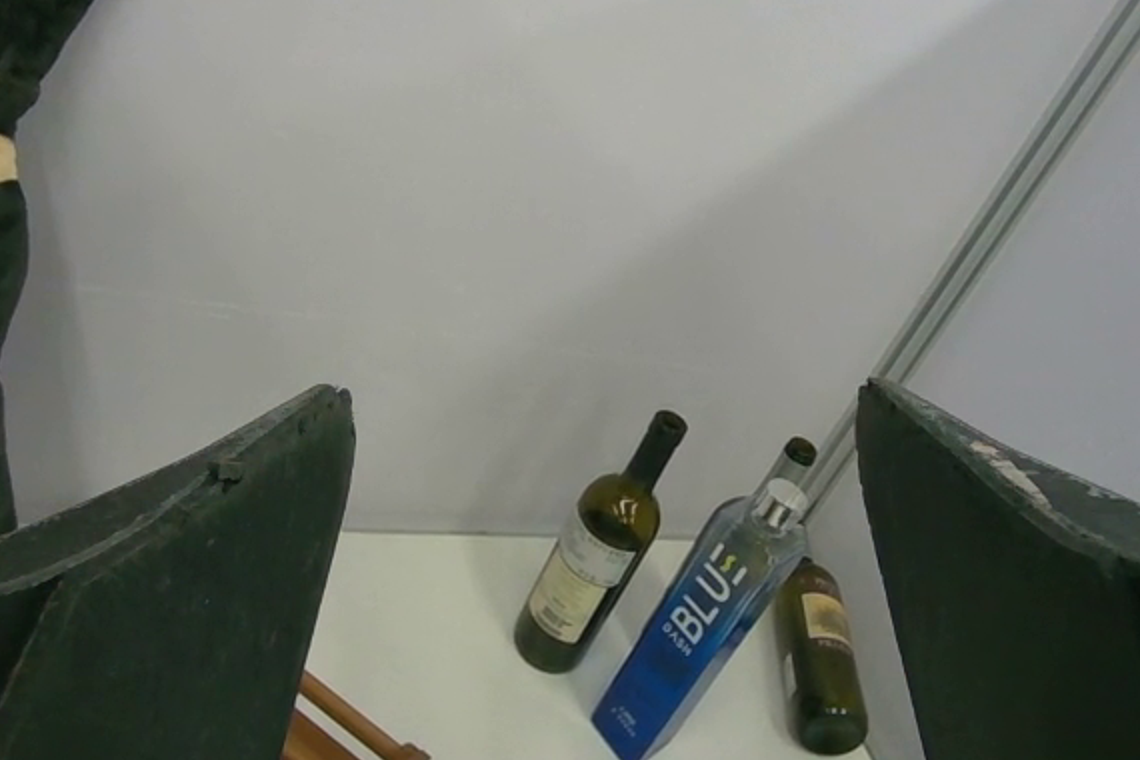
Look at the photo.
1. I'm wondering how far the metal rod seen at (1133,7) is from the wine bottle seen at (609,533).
My estimate is 27.0 in.
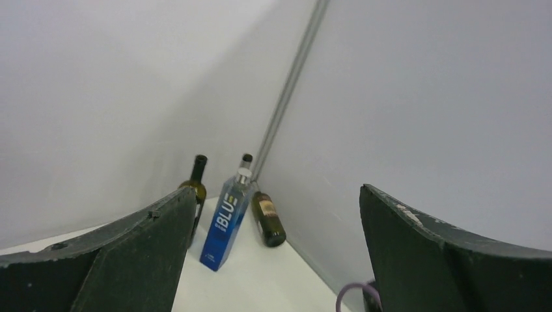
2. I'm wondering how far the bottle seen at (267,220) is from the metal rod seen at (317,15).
My estimate is 25.5 in.
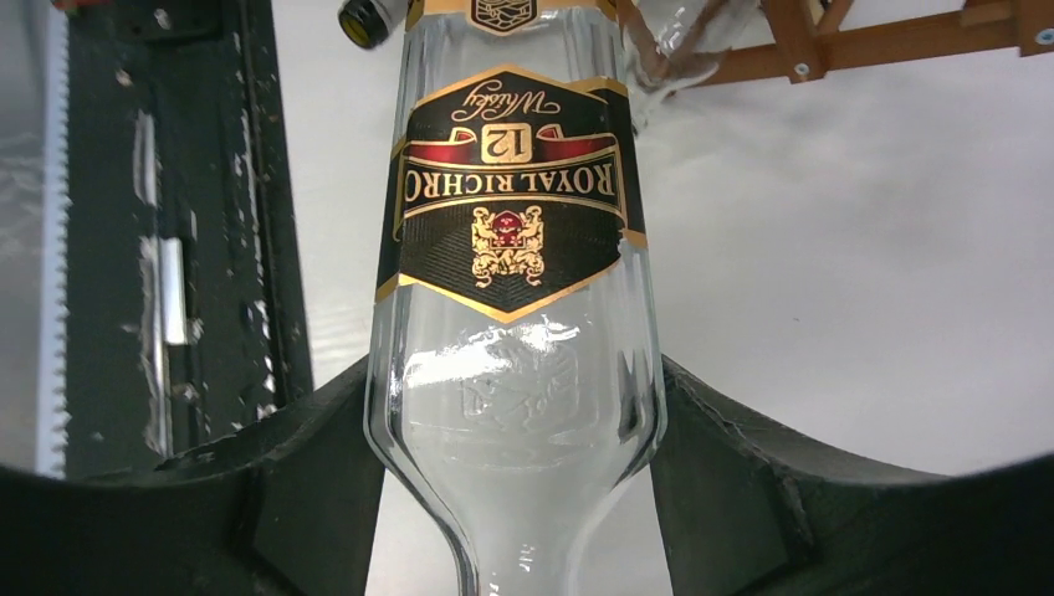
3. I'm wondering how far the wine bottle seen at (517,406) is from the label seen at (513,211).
My estimate is 1.7 in.
